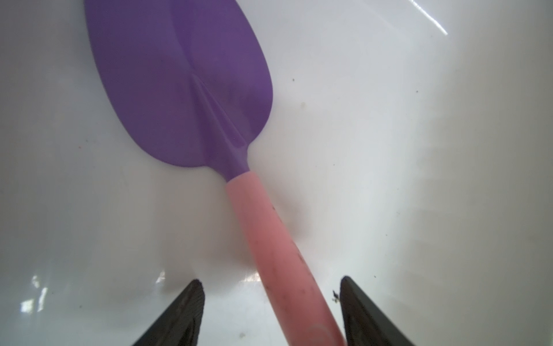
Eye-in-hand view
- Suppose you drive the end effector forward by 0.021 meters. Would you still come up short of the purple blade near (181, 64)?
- Yes.
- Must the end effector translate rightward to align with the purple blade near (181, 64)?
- No.
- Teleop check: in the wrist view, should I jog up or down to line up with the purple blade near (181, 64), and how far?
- 0.091 meters up.
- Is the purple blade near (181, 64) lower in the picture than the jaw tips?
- No.
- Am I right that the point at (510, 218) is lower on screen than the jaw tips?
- No.
